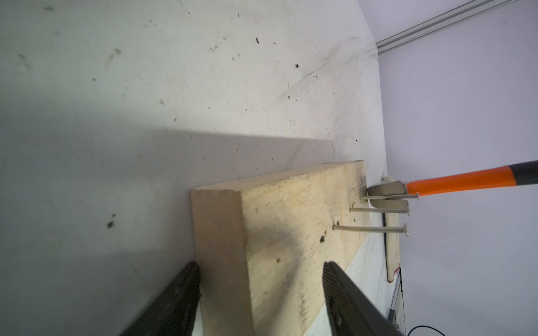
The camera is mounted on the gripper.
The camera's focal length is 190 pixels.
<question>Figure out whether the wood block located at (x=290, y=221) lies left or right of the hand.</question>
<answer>right</answer>
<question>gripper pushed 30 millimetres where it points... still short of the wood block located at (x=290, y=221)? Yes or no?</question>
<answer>no</answer>
